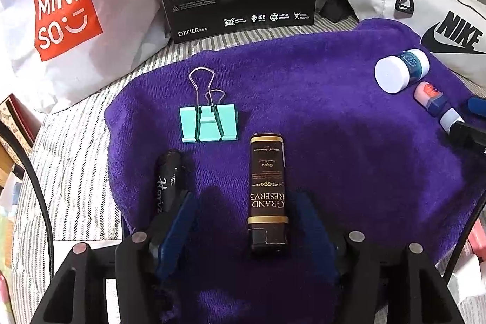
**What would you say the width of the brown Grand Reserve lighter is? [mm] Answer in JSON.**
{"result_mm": 20}

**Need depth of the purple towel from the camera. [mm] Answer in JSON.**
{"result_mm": 136}

